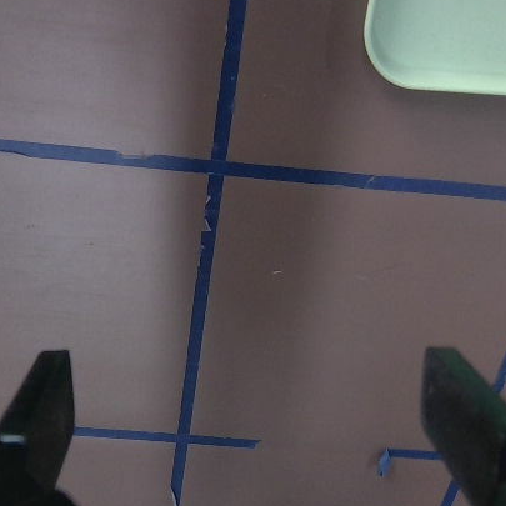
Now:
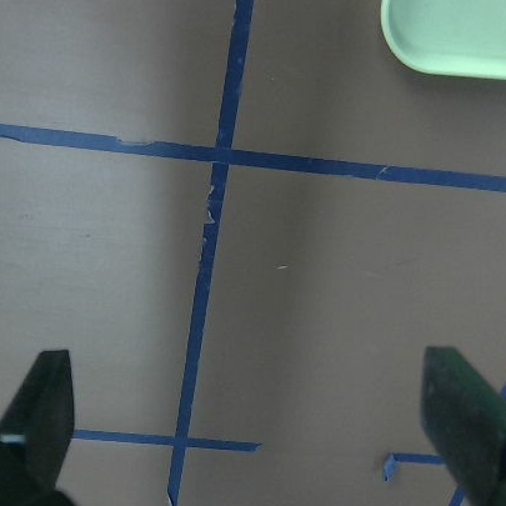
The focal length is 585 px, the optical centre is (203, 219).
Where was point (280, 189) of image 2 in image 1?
[273, 198]
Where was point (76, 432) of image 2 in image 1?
[80, 431]
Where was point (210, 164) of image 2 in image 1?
[206, 175]
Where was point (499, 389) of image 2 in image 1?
[491, 387]
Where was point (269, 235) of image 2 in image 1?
[263, 242]
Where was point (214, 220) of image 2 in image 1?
[211, 228]
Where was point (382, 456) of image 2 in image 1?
[378, 452]
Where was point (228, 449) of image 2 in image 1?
[228, 445]
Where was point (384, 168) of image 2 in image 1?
[371, 177]
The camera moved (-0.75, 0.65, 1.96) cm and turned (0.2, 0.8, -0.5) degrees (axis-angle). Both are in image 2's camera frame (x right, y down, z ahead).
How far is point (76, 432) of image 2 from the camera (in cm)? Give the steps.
Same point in image 1: (80, 431)
Lens distortion: small
Corrected for the turn = (80, 431) rotated by (-0.2, -0.8, 0.5) degrees = (69, 433)
Disparity in x = 69 - 76 = -7 px, too small to triangulate
Depth by eye ~ 44.9 cm
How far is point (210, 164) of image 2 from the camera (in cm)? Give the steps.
Same point in image 1: (206, 175)
Lens distortion: small
Corrected for the turn = (206, 175) rotated by (-0.2, -0.8, 0.5) degrees = (198, 177)
Disparity in y = 177 - 164 = 13 px
Pixels from centre = 177 - 219 = -42 px
Depth = (focal length * move down - pixels from centre * move ahead) / disparity = (585 * 0.65 - (-42) * 1.96) / 13 = (380.25 - (-82.32)) / 13 = 462.57 / 13 = 35.6 cm
